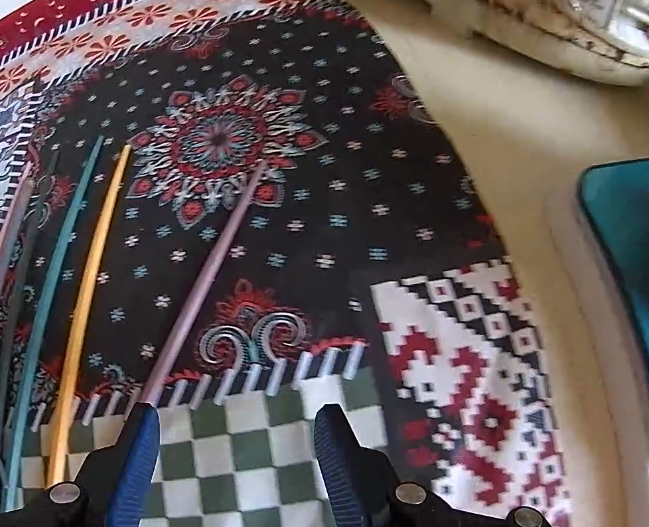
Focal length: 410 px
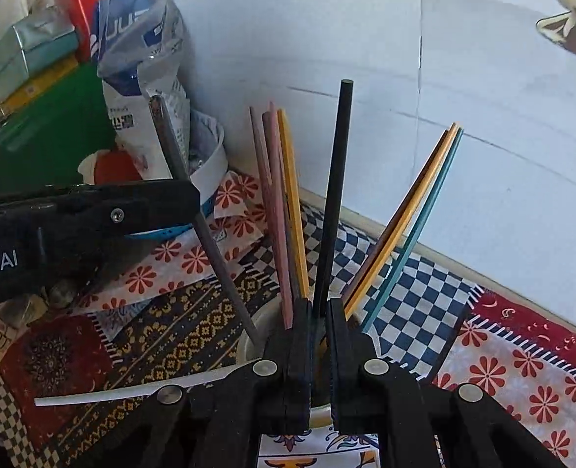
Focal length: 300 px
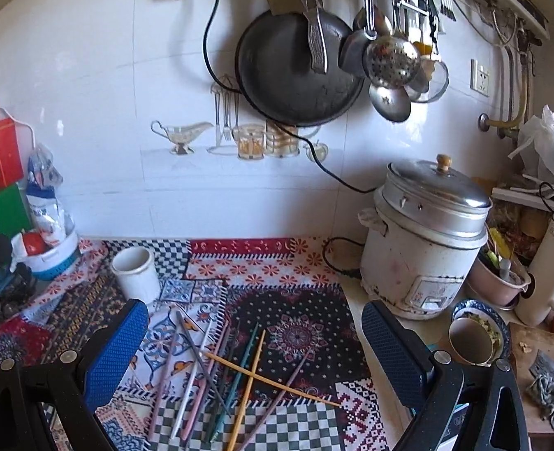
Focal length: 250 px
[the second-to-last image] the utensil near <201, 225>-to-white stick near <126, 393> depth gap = 13.5cm
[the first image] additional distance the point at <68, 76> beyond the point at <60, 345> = 9.9cm
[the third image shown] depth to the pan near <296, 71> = 37.0cm
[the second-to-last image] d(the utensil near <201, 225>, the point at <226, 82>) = 25.9cm
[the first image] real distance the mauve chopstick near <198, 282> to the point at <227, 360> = 3.6cm
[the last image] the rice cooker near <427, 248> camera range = 35.8cm
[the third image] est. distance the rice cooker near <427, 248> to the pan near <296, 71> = 36.0cm
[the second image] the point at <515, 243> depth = 18.9cm
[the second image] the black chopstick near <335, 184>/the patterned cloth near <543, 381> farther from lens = The patterned cloth
